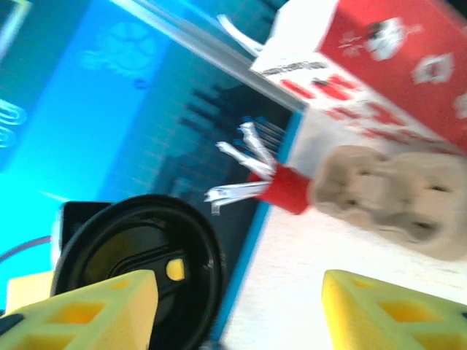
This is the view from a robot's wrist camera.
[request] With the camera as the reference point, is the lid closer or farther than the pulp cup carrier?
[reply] closer
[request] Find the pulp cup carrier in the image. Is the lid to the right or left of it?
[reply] left
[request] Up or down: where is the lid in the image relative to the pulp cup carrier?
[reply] down
